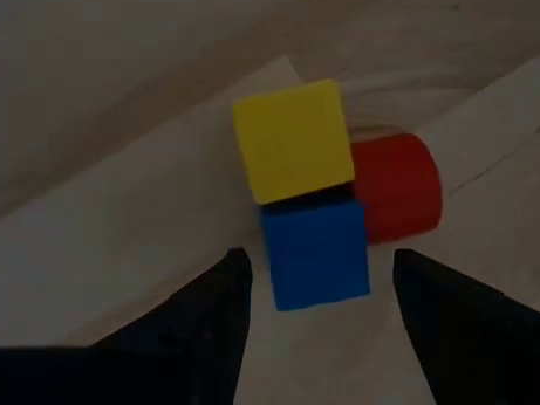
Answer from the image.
Question: If the blue cube located at (314, 253) were shoved sideways into the red rounded block located at (401, 189), which side of the blue cube located at (314, 253) would take the hit, left or right, as the camera sees it?
Answer: Right

Question: Sweeping your eyes across this photo in one direction, from which side, right or left, should you start so that the yellow cube located at (292, 141) is seen before the red rounded block located at (401, 189)?
Answer: Left

Question: If the items were listed from top to bottom as they appear in the image, would the blue cube located at (314, 253) come after the red rounded block located at (401, 189)?
Answer: Yes

Question: If the photo is trimmed a little at a time from the top, which of the blue cube located at (314, 253) or the red rounded block located at (401, 189) gets cut off first?
Answer: The red rounded block

